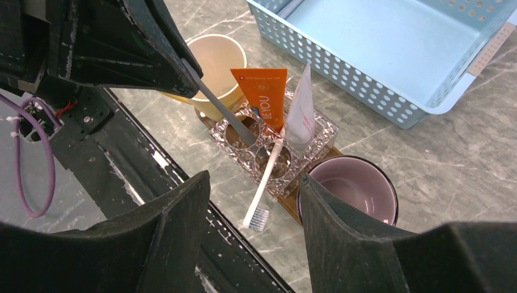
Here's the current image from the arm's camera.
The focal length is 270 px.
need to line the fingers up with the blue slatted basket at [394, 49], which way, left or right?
My answer: right.

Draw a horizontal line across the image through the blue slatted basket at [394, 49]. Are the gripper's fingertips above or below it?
The gripper's fingertips appear below the blue slatted basket at [394, 49] in the image.

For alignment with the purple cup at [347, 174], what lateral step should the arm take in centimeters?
Approximately 9.2 centimeters to the right.

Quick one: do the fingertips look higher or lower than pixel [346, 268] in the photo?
The fingertips are higher in the photo.

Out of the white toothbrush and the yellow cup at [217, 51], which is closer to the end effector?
Should be the white toothbrush.

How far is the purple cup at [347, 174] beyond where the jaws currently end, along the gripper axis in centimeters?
Something like 7.2 centimeters.

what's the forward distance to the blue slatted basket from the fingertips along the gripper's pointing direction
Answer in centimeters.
Approx. 28.0 centimeters.

